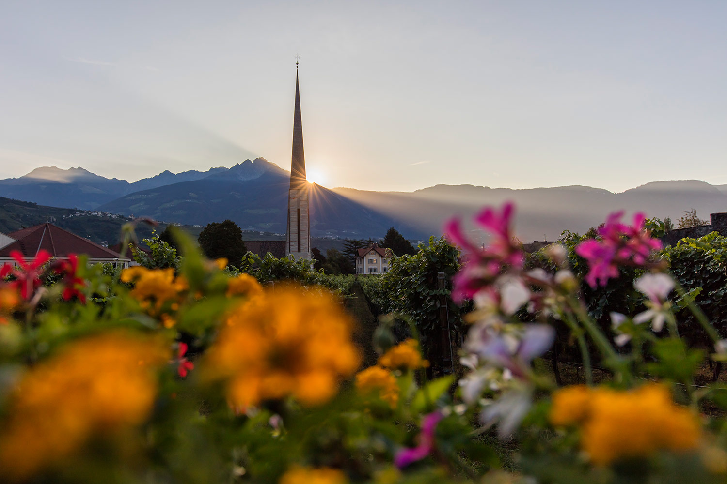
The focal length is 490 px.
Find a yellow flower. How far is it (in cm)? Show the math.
Location: (283, 347)
Edge pixels: (202, 369), (350, 331)
Size in the image = √((350 − 202)² + (369 − 331)²) = 153 px
Physical size ≈ 5.8 cm
Distance from the camera = focal length × physical size / size in the image = 490 × 5.8 / 153 = 18.6 cm
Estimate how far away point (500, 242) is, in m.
0.213
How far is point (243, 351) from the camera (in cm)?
18.1
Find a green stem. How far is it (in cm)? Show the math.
Location: (598, 338)
Edge pixels: (570, 296), (624, 376)
Size in the image = √((624 − 570)² + (376 − 296)²) = 97 px
Physical size ≈ 4.2 cm
Distance from the camera = focal length × physical size / size in the image = 490 × 4.2 / 97 = 21.2 cm
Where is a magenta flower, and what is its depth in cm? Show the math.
Location: (486, 256)
Edge pixels: (460, 302), (509, 203)
Size in the image = √((509 − 460)² + (302 − 203)²) = 110 px
Physical size ≈ 4.8 cm
Distance from the camera = focal length × physical size / size in the image = 490 × 4.8 / 110 = 21.4 cm
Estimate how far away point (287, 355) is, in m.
0.185
